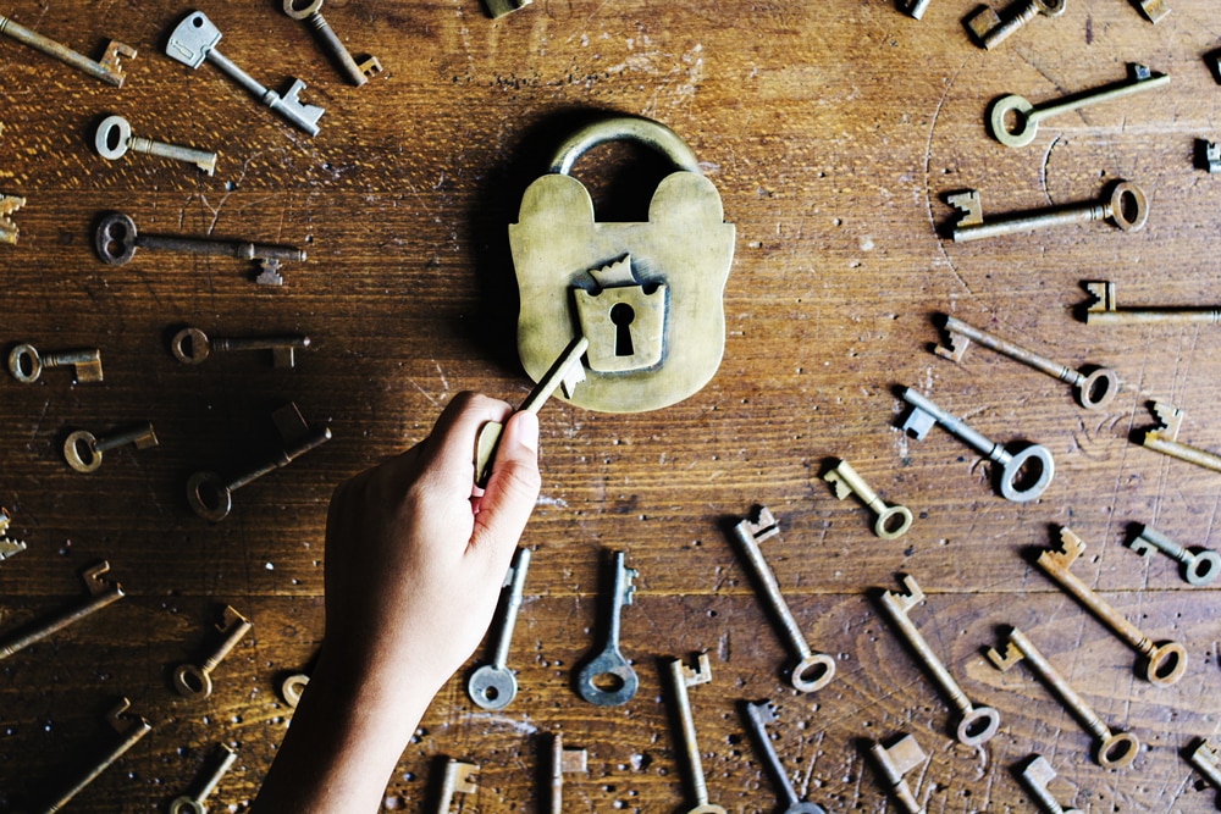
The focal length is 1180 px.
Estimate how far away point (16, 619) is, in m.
0.59
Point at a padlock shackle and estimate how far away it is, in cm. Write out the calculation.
Pixel: (624, 134)
Edges: (559, 145), (690, 148)
Size in the image = √((690 − 559)² + (148 − 145)²) = 131 px
Real size ≈ 6.1 cm
Distance from the camera = focal length × real size / size in the image = 1180 × 6.1 / 131 = 54.9 cm
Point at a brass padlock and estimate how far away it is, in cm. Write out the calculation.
Pixel: (624, 277)
Edges: (609, 118), (636, 411)
Size in the image = √((636 − 609)² + (411 − 118)²) = 294 px
Real size ≈ 13.7 cm
Distance from the camera = focal length × real size / size in the image = 1180 × 13.7 / 294 = 55.0 cm
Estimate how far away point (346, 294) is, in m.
0.57
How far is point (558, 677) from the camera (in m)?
0.59
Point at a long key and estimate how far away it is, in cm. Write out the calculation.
Pixel: (1051, 215)
Edges: (954, 227), (1147, 205)
Size in the image = √((1147 − 954)² + (227 − 205)²) = 194 px
Real size ≈ 9.4 cm
Distance from the camera = focal length × real size / size in the image = 1180 × 9.4 / 194 = 57.2 cm
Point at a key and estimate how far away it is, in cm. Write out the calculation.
Pixel: (130, 239)
Edges: (95, 234), (303, 259)
Size in the image = √((303 − 95)² + (259 − 234)²) = 209 px
Real size ≈ 10.1 cm
Distance from the camera = focal length × real size / size in the image = 1180 × 10.1 / 209 = 57.0 cm
